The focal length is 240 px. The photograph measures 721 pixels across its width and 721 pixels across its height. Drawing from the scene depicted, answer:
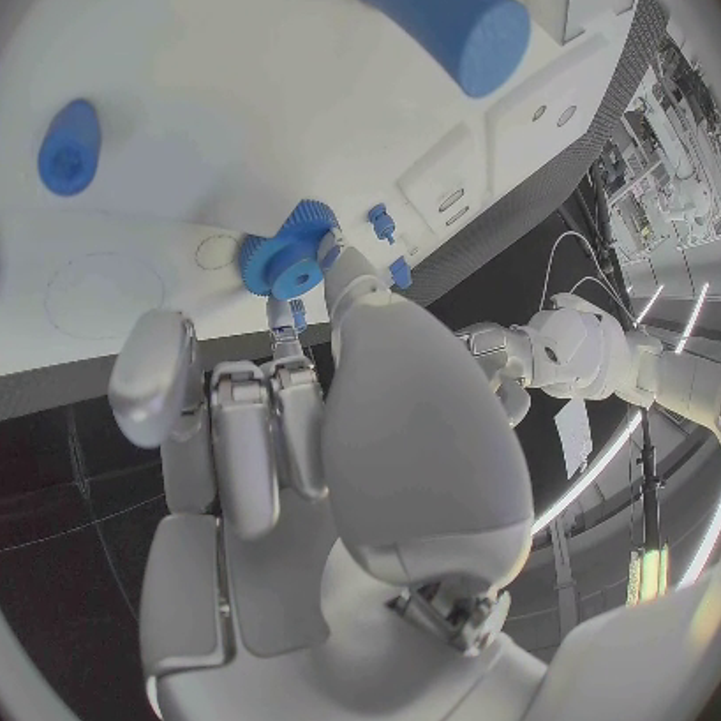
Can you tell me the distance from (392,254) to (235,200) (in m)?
0.18

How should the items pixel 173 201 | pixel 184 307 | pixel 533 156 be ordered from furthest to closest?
pixel 533 156 > pixel 184 307 > pixel 173 201

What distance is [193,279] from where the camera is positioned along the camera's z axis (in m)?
0.11

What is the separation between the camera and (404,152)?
0.362 ft

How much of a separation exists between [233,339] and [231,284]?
91 millimetres

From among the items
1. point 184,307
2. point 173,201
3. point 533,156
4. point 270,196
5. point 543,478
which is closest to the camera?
point 173,201

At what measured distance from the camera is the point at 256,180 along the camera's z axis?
0.07 meters

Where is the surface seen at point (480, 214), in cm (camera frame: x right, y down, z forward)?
(15.2, -14.3, 25.3)

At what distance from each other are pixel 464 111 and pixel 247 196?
121 mm

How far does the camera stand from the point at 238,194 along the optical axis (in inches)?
2.85

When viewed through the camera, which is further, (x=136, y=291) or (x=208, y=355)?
(x=208, y=355)

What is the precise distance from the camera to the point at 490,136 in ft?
0.38

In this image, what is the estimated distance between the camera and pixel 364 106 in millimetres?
71

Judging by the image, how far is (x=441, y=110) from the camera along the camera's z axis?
91 millimetres

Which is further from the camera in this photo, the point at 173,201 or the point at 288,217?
the point at 288,217

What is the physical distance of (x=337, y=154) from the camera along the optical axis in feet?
0.28

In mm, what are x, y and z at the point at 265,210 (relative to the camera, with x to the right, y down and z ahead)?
(-40, -50, 86)

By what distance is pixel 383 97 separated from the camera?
0.232ft

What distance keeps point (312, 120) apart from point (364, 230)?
0.10 meters

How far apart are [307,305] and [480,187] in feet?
0.63

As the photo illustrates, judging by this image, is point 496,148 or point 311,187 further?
point 496,148

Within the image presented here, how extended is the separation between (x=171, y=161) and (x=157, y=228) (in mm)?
36

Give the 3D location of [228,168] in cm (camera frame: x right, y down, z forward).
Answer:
(-4.4, -5.1, 6.1)
